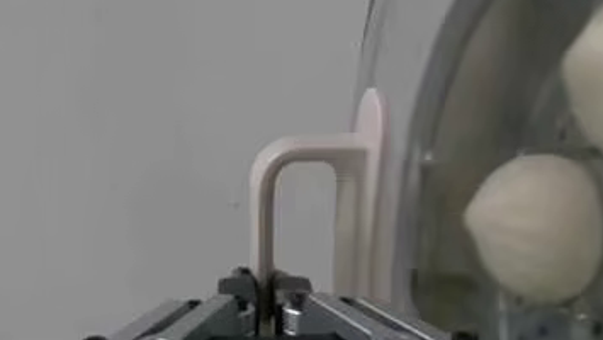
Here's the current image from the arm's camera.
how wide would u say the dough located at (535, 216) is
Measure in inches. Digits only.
2.4
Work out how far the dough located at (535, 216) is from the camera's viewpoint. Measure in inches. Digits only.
10.6
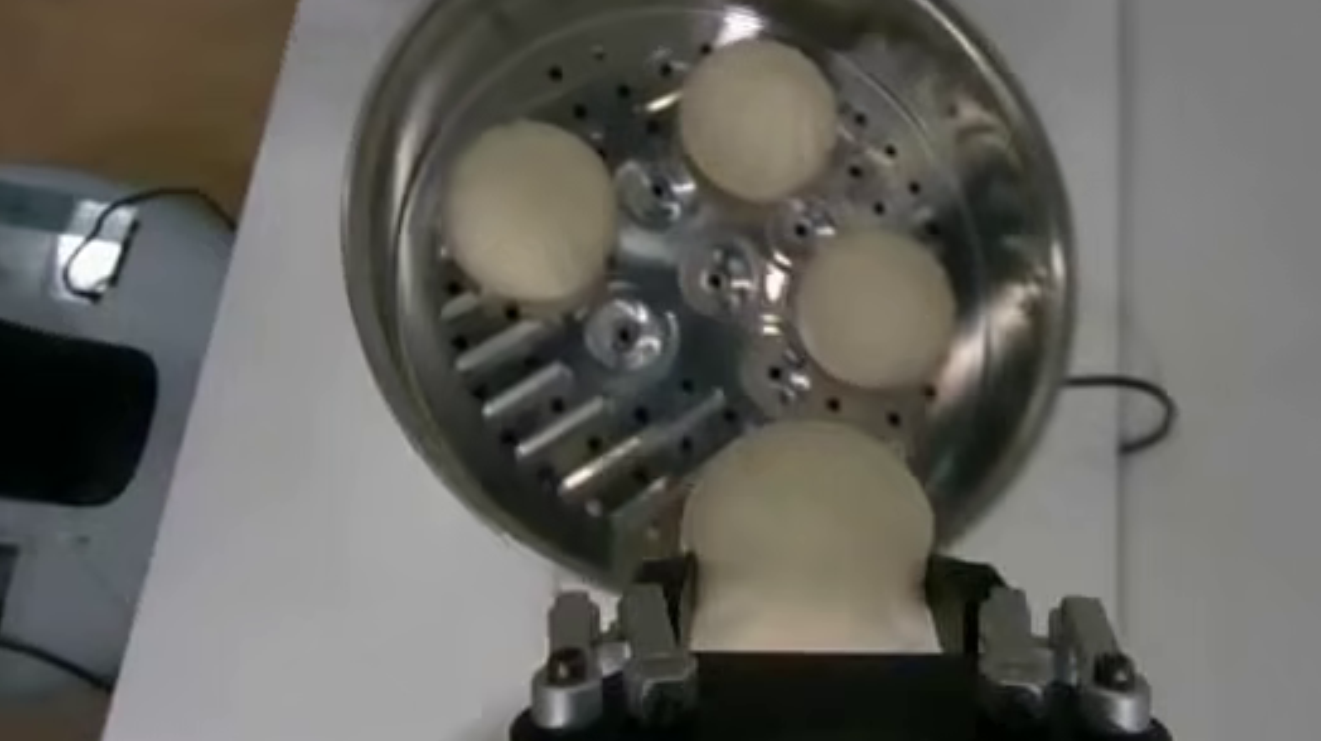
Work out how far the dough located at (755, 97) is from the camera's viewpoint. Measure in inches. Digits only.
14.5
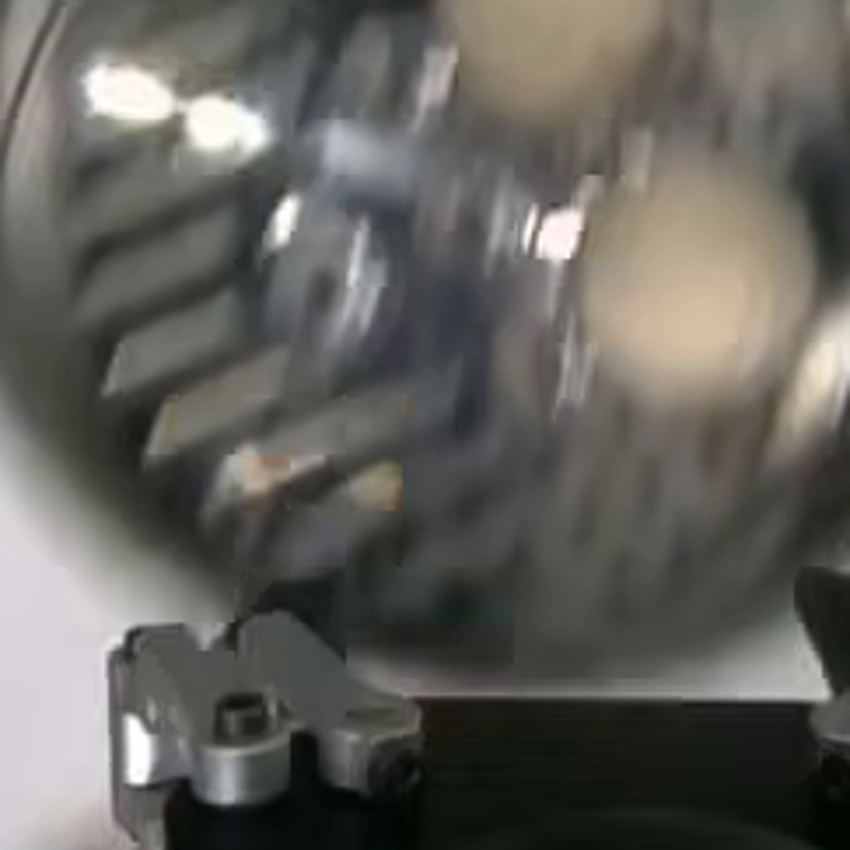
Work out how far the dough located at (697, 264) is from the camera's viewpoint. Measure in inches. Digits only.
13.8
